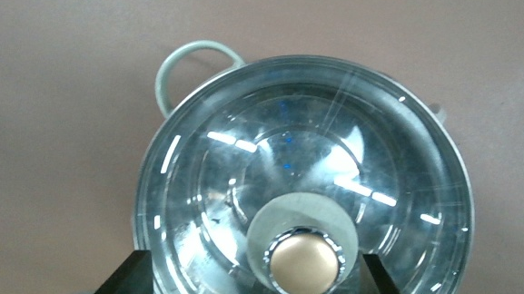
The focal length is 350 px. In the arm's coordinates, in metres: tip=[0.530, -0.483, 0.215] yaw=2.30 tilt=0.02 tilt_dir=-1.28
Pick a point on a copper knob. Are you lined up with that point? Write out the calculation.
Copper knob: pixel (303, 264)
Where the gripper would land: (263, 238)
Gap right in the picture ~ 0.022 m
Gap up in the picture ~ -0.008 m
Picture right, in the arm's axes = (cos(yaw), sin(yaw)) = (cos(2.30), sin(2.30)) = (-0.666, 0.746)
Picture up, in the arm's axes = (-sin(yaw), cos(yaw)) = (-0.746, -0.666)
Move = gap right * picture right + gap up * picture up = 0.022 * (-0.666, 0.746) + (-0.008) * (-0.746, -0.666) = (-0.009, 0.022) m
New position = tip + move = (0.530, -0.483) + (-0.009, 0.022) = (0.521, -0.461) m
Distance to move = sqrt((-0.009)**2 + 0.022**2) = 0.024 m
Lined up (within 0.02 m)? 0.024 >= 0.02, so no
